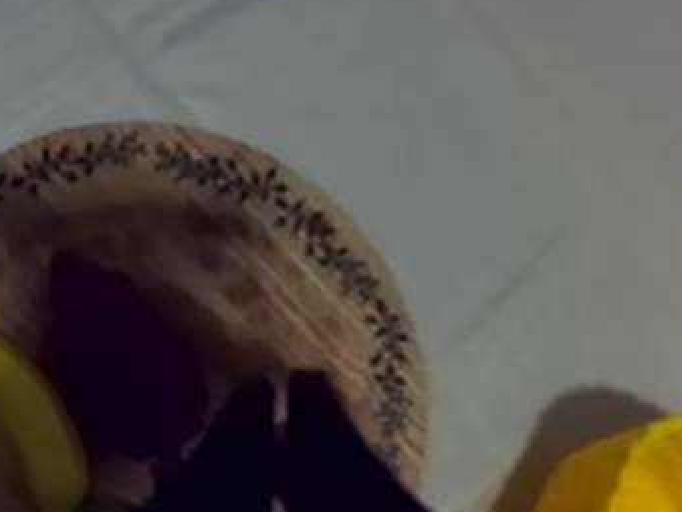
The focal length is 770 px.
Input: Between the surface at <462, 358> and the surface at <615, 459>, which is further from where the shot was taken?
[A] the surface at <462, 358>
[B] the surface at <615, 459>
Output: A
Input: Between the surface at <320, 296> and the surface at <153, 318>, which is further from where the shot was taken?
[A] the surface at <153, 318>
[B] the surface at <320, 296>
Output: B
Input: Between the surface at <347, 332> and the surface at <681, 221>, which is further from where the shot was taken?
[A] the surface at <347, 332>
[B] the surface at <681, 221>
Output: B
Input: What's the distance to the surface at <82, 245> from the camera position?
[A] 7.4 centimeters
[B] 12.9 centimeters
[C] 39.2 centimeters
[D] 22.5 centimeters
Output: C
